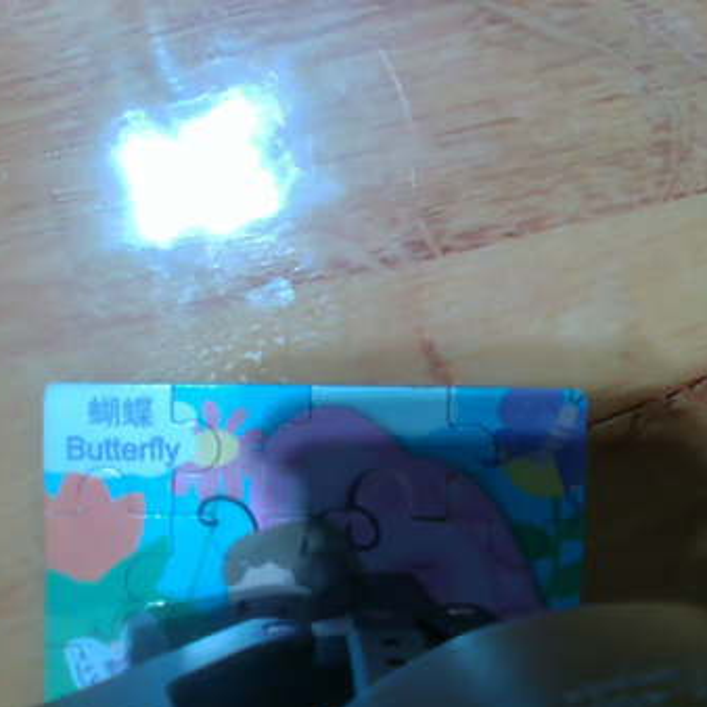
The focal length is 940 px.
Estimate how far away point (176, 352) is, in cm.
21.4
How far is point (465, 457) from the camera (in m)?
0.212
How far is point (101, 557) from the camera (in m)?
0.217
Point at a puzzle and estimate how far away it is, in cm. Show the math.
Pixel: (237, 492)
Endpoints: (47, 541), (580, 541)
Apparent span = 580 - 47 = 533 px
Real span: about 12.1 cm
Depth = focal length * real span / apparent span = 940 * 12.1 / 533 = 21.3 cm
